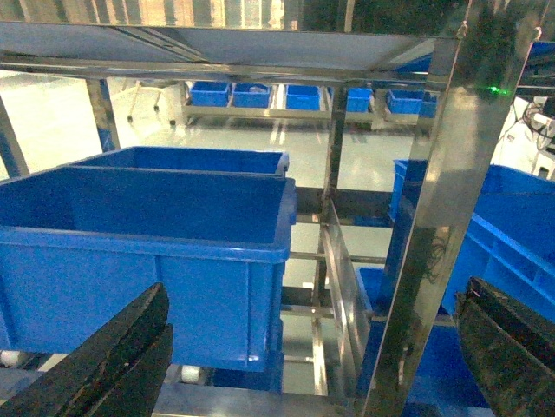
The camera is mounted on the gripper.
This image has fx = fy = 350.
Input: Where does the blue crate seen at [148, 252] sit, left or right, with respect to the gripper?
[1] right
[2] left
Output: 2
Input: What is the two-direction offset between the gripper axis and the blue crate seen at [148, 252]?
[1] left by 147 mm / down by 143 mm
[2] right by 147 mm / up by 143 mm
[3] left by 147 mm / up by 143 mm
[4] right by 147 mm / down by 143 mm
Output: 1
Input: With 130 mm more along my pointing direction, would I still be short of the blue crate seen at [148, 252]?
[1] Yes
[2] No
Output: 1
